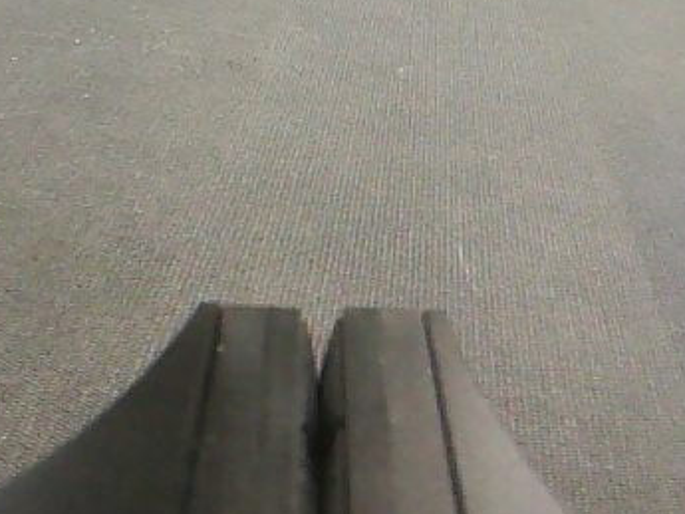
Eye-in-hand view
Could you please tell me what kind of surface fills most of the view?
A greyish-beige, fabric-like surface
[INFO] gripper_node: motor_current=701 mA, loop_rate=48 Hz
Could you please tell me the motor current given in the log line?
The log line gives a motor current of 701 mA.
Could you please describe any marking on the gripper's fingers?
Each of the grey fingers has a dark line running along its length.
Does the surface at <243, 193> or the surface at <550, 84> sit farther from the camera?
surface at <550, 84>
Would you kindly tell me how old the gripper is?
The photo can't show its age.
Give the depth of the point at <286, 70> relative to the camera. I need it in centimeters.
49.7
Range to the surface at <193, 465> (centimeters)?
8.0
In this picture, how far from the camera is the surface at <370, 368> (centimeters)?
9.9
